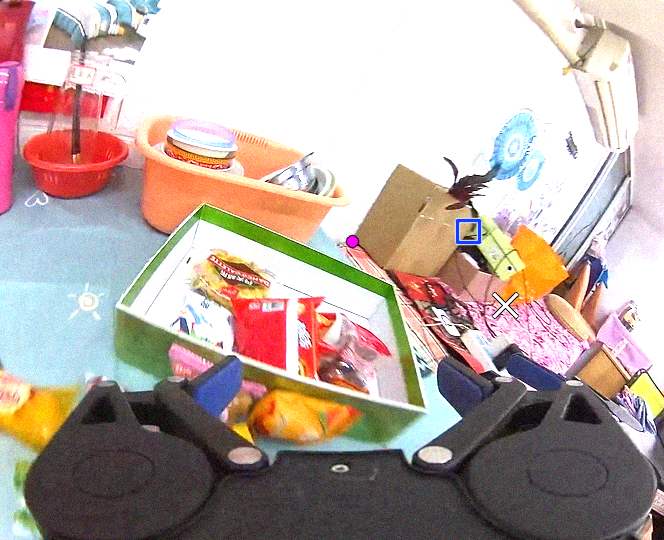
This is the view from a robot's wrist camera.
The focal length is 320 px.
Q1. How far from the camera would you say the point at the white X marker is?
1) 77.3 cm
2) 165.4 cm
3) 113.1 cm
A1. 3

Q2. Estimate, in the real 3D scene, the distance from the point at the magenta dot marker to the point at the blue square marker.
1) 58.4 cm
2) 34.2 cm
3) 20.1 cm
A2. 2

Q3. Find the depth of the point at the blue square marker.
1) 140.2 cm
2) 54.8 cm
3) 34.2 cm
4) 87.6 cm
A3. 4

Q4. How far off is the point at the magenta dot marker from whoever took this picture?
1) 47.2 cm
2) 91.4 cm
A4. 2

